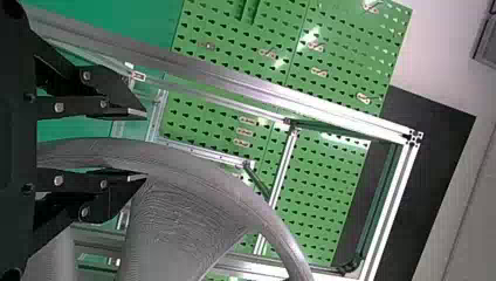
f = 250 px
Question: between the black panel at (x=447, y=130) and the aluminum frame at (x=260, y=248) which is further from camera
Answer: black panel

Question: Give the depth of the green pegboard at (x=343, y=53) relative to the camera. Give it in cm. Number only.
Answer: 115.8

